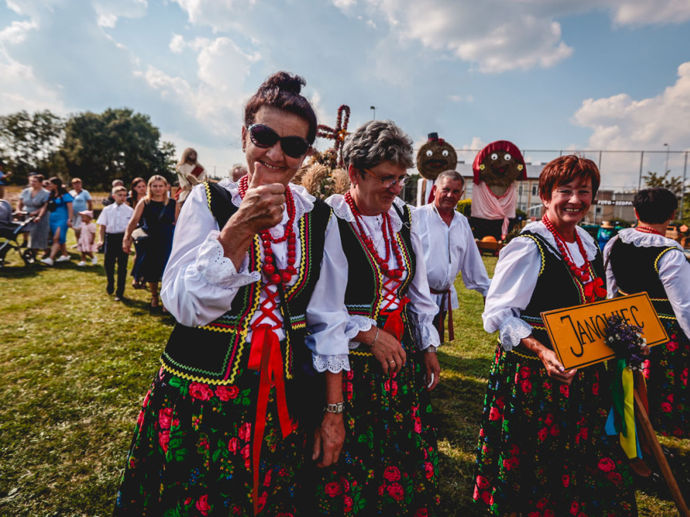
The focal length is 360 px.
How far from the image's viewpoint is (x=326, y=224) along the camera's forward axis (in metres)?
1.67

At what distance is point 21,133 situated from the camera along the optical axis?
34416mm

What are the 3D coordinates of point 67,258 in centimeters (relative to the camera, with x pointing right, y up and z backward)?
(-738, -1, -957)

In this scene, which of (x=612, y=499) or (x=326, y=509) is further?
(x=612, y=499)

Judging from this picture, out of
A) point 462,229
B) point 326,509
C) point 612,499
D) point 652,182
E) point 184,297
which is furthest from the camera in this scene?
point 652,182

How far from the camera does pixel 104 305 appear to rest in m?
6.23

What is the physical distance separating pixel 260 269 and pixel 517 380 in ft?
5.81

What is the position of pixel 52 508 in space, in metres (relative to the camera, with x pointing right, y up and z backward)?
(-1.83, -1.57, -2.26)

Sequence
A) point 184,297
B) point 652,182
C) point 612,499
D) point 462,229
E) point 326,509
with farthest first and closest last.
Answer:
point 652,182 > point 462,229 > point 612,499 > point 326,509 > point 184,297

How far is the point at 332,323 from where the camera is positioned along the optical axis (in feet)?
5.14

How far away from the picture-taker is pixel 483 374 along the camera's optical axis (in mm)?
4460

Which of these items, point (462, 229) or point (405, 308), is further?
point (462, 229)

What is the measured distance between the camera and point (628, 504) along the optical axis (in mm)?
2092

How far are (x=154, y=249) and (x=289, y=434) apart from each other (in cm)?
500

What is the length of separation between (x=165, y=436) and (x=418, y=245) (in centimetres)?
159

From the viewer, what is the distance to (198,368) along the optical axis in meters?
1.36

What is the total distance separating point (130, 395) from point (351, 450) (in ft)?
9.23

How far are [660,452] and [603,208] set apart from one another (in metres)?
35.2

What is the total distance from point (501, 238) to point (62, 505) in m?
14.8

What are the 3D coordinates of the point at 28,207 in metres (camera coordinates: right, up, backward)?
(-7.79, 1.26, -8.87)

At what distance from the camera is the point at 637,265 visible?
2.92 meters

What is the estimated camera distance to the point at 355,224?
2.02m

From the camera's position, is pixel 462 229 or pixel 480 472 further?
pixel 462 229
